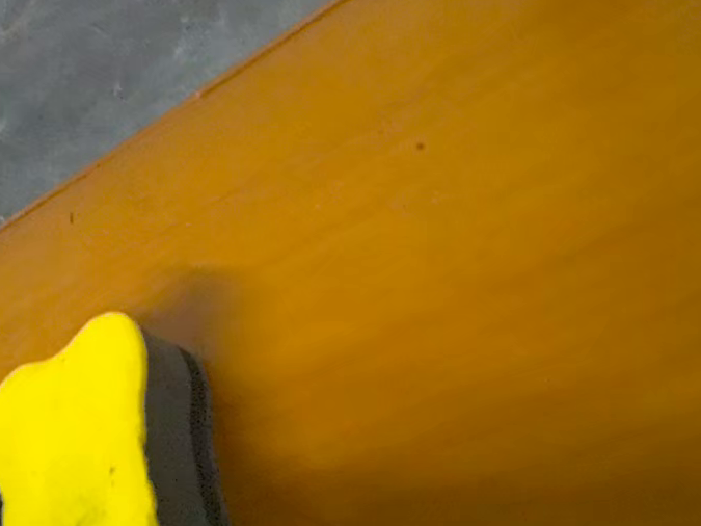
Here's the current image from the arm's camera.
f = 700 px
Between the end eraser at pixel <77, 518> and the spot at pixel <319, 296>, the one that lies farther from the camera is the spot at pixel <319, 296>.
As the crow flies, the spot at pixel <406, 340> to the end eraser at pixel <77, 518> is 5.9 cm.
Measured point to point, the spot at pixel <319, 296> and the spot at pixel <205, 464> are 3.5 cm apart.
